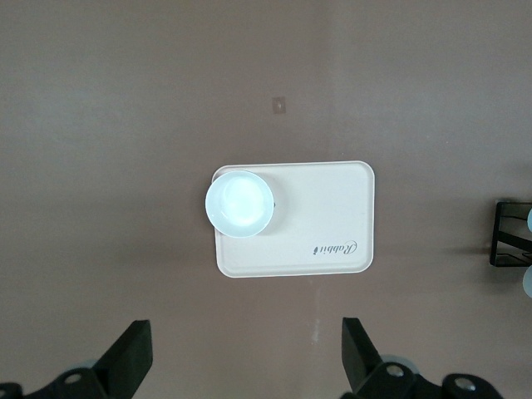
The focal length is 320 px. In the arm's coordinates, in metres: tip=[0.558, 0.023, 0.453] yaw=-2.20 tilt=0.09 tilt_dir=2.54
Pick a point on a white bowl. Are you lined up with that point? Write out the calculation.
White bowl: at (238, 201)
Where the gripper would land: (262, 195)
Gap right in the picture ≈ -0.043 m
Gap up in the picture ≈ -0.010 m
Picture right, in the arm's axes = (cos(yaw), sin(yaw)) = (cos(-2.20), sin(-2.20)) = (-0.589, -0.808)
Picture up, in the arm's axes = (-sin(yaw), cos(yaw)) = (0.808, -0.589)
Move = gap right · picture right + gap up · picture up = -0.043 · (-0.589, -0.808) + (-0.010) · (0.808, -0.589) = (0.017, 0.041) m
New position = tip + move = (0.558, 0.023) + (0.017, 0.041) = (0.575, 0.064) m
Distance to move = √(0.017² + 0.041²) = 0.044 m
Lined up (within 0.02 m)? 0.044 ≥ 0.02, so no
